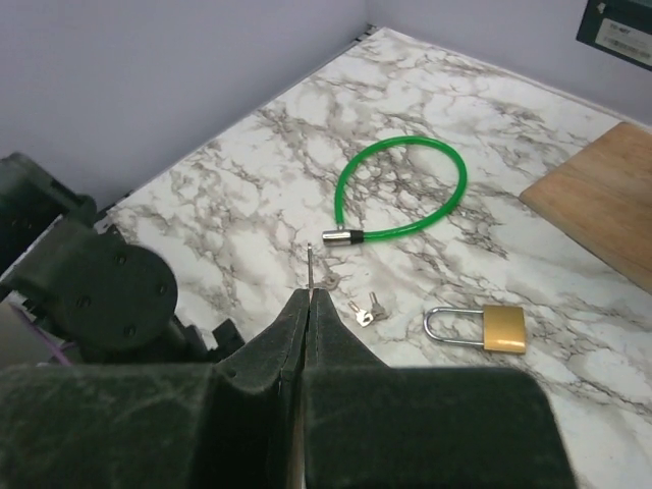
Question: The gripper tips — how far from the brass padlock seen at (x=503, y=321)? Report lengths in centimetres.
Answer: 38.5 cm

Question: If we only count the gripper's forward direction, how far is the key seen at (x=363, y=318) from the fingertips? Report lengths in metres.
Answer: 0.178 m

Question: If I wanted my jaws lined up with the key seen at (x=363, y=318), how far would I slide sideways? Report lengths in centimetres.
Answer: right: 5.1 cm

